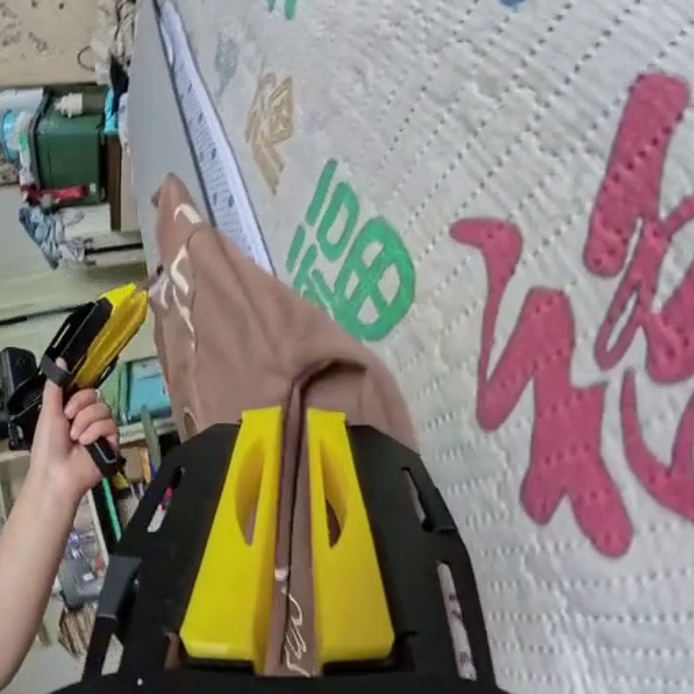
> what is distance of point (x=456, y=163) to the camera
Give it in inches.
Approx. 5.8 inches.
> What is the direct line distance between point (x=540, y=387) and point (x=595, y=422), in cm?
Approx. 2.4 centimeters.
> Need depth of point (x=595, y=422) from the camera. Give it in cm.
Approx. 11.4 centimeters.
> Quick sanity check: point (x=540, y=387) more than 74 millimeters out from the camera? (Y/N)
Y.
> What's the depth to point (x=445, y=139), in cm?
Approx. 14.9 centimeters.
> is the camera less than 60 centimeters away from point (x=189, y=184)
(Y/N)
Y.
